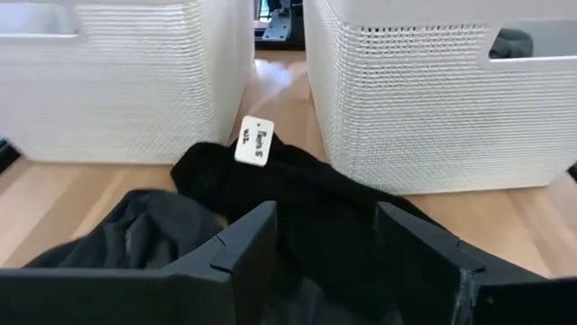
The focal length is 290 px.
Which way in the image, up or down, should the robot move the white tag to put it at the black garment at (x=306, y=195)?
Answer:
Down
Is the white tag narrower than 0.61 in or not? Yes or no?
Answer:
No
